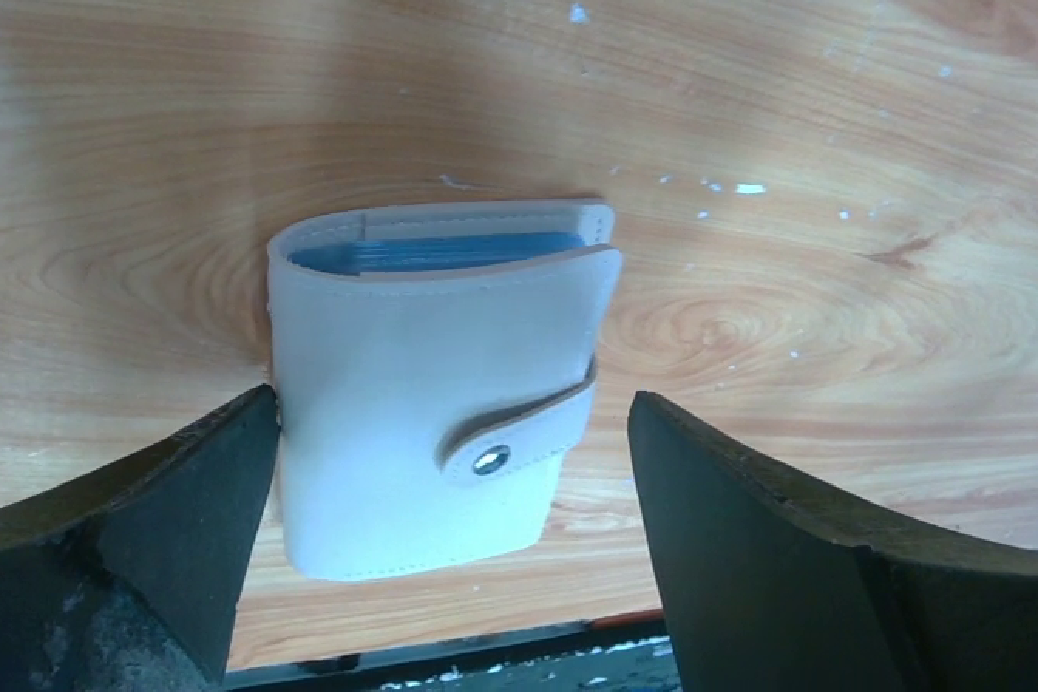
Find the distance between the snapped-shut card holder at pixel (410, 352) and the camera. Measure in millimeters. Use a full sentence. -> Relative to the camera, the snapped-shut card holder at pixel (410, 352) sits at a depth of 136 millimeters.
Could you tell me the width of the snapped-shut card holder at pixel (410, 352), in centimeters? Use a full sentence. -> Width-wise, the snapped-shut card holder at pixel (410, 352) comes in at 7.5 centimeters.
